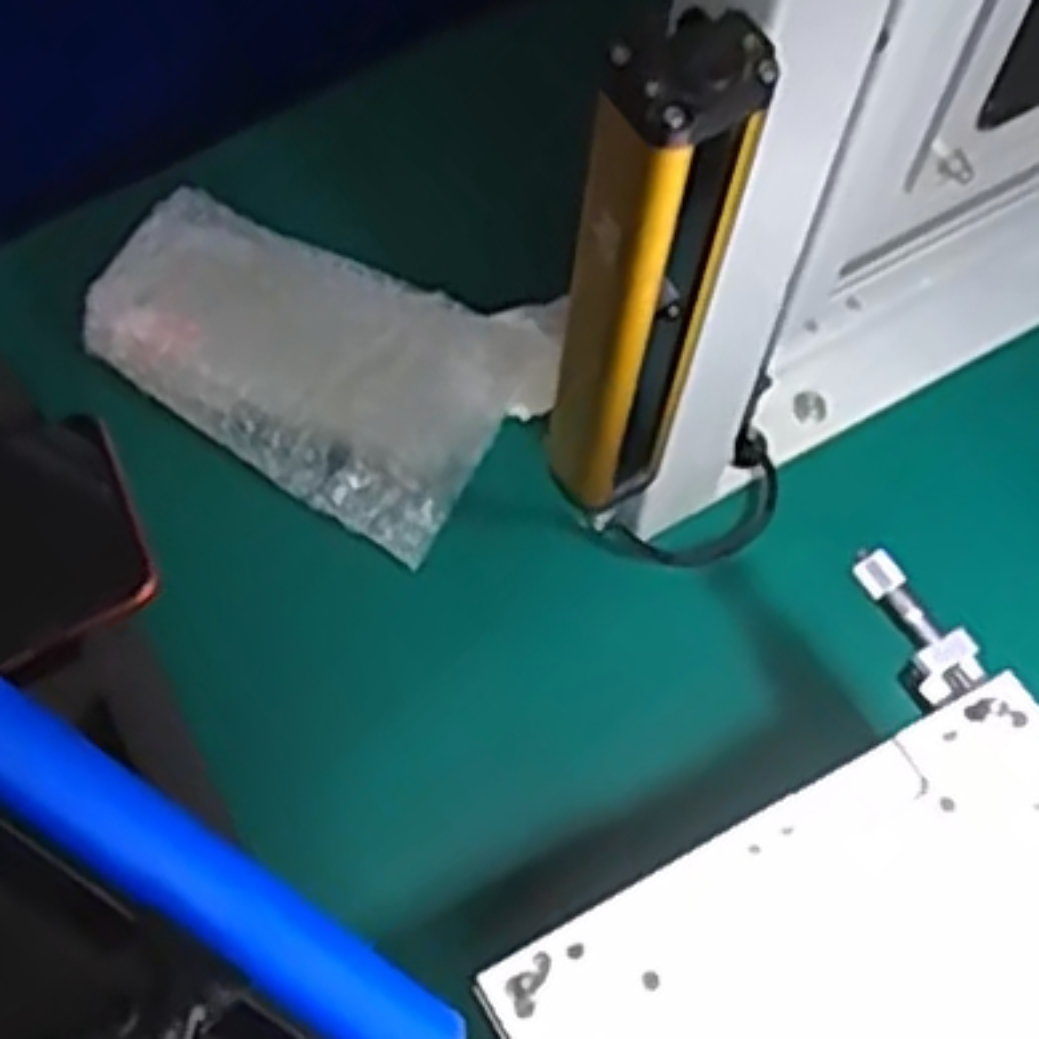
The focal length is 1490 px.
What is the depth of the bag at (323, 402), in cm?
65.7
